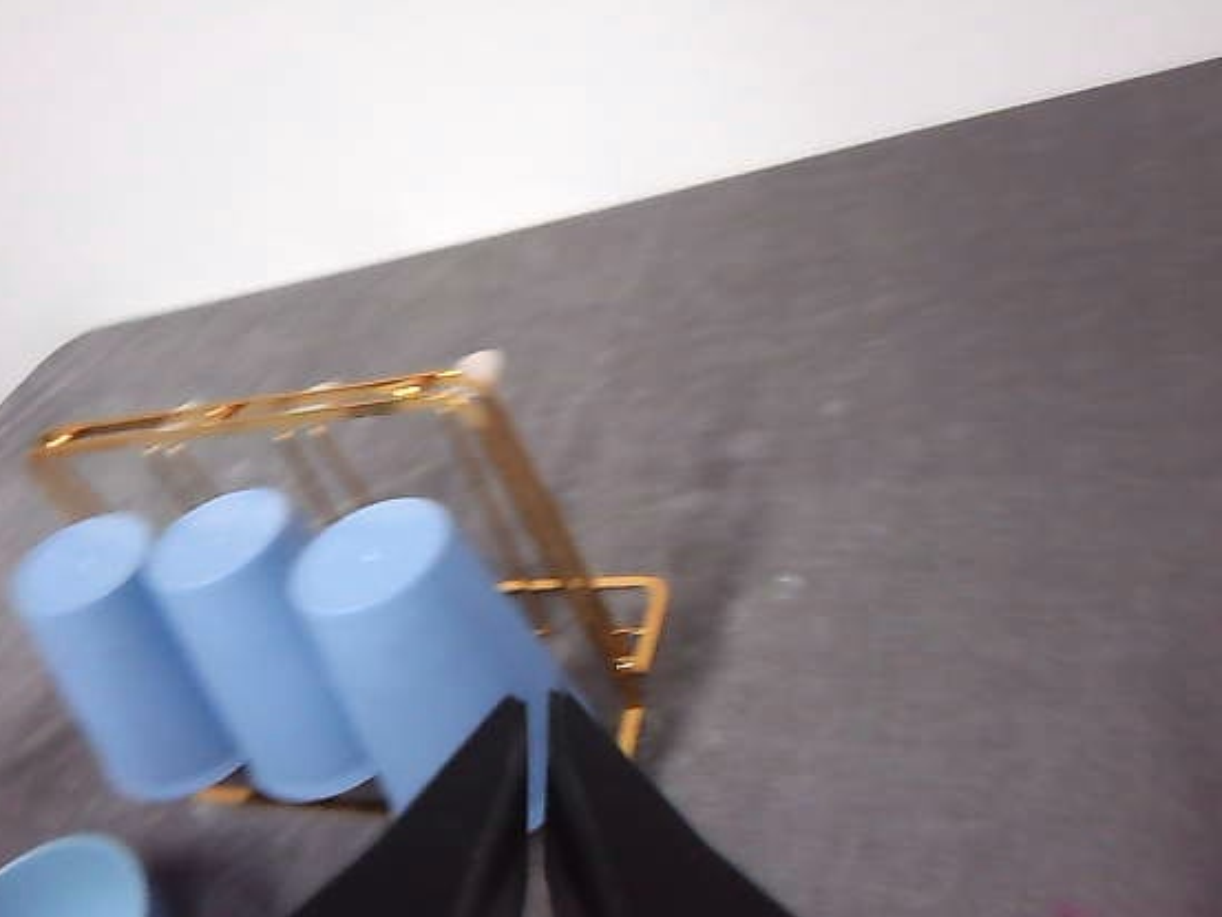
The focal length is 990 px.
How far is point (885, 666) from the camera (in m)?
0.384
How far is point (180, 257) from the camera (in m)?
0.942
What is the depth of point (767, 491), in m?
0.478
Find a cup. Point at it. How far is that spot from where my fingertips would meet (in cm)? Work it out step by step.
Where the fingertips would meet: at (540, 729), depth ≈ 12.3 cm
Cup: at (217, 571), depth ≈ 35.0 cm
Ahead = object depth − fingertip depth = 35.0 − 12.3 = 22.7 cm
Right of the fingertips ≈ -11.1 cm
Down from the fingertips ≈ -0.1 cm
Straight-line distance = √(ahead² + right² + down²) = √(22.7² + (-11.1)² + (-0.1)²) = 25.3 cm
